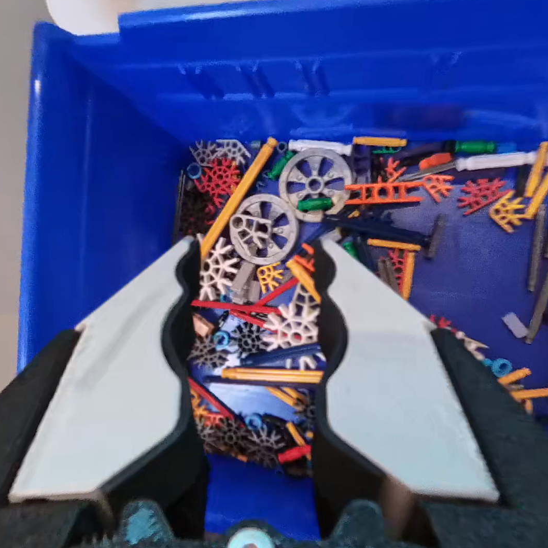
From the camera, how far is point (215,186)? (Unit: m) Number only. 0.238
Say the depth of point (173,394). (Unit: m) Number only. 0.076
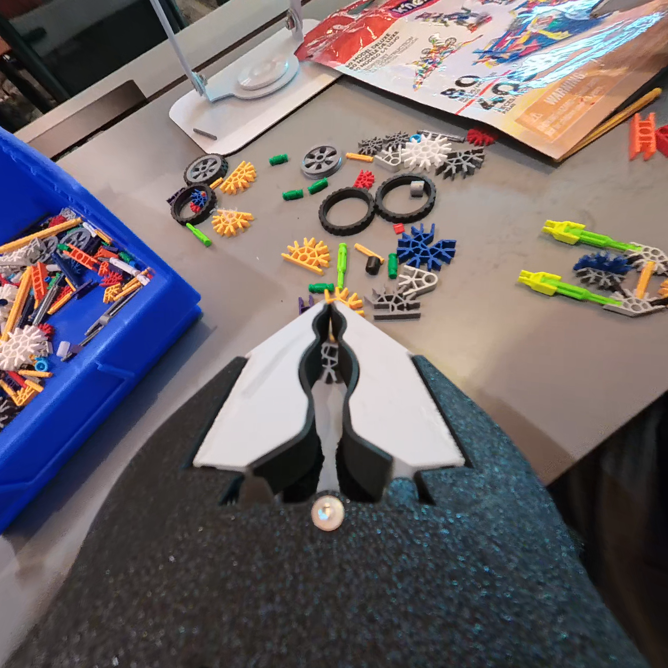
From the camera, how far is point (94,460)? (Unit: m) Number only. 0.183
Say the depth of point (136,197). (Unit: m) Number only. 0.298
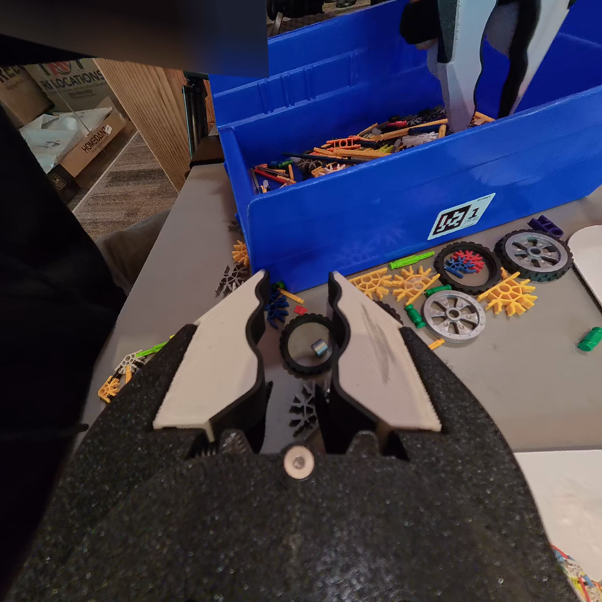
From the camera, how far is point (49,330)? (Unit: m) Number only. 0.176
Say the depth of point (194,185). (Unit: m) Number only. 0.310
